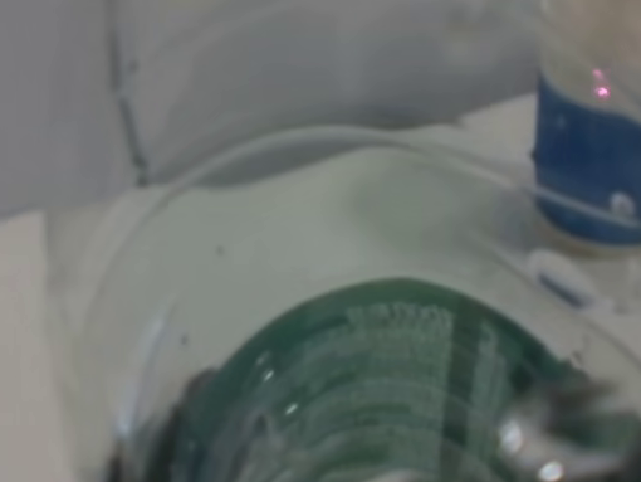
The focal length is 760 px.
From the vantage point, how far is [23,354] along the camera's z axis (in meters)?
0.251

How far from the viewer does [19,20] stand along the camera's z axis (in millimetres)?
348

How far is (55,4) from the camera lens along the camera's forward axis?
13.83 inches

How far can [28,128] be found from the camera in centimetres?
36.8

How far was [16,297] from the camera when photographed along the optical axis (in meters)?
0.278

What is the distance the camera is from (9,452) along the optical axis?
21.5cm
